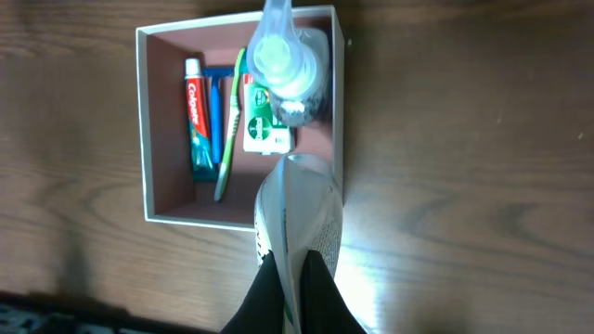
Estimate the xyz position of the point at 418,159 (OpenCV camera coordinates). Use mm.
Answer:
(131, -7, 319)

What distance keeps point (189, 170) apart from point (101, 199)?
0.165 meters

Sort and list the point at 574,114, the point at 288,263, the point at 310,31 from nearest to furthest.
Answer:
the point at 288,263, the point at 310,31, the point at 574,114

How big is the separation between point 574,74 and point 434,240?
0.203m

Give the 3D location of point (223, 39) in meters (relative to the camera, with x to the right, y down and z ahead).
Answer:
(-0.075, -0.134, 0.318)

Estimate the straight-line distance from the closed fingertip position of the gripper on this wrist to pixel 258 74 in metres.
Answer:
0.133

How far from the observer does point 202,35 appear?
30.3cm

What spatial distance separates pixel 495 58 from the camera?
29.2 cm

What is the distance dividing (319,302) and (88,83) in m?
0.482

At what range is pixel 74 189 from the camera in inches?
17.46

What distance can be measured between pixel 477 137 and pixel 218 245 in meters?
0.325

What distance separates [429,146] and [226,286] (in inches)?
11.90

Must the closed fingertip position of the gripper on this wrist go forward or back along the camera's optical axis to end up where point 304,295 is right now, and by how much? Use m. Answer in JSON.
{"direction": "back", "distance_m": 0.023}

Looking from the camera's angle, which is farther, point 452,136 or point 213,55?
point 213,55

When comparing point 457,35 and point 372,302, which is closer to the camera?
point 457,35

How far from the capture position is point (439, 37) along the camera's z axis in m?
0.303

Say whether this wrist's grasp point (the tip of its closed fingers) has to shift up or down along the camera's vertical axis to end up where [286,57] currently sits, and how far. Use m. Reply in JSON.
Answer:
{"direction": "up", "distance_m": 0.099}

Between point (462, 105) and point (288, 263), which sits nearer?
point (288, 263)

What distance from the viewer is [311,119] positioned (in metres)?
0.251

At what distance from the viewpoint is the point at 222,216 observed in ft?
1.027

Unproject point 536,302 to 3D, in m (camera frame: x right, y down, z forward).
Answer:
(0.247, 0.140, 0.304)

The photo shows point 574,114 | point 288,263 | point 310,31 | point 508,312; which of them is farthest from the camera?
point 508,312

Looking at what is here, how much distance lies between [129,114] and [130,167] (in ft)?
0.237

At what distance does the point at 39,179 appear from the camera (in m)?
0.459

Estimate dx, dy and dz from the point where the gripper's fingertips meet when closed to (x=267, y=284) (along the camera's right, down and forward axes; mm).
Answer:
(-6, -7, -24)

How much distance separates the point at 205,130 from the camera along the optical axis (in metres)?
0.361

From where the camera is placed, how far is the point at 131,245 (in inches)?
16.84
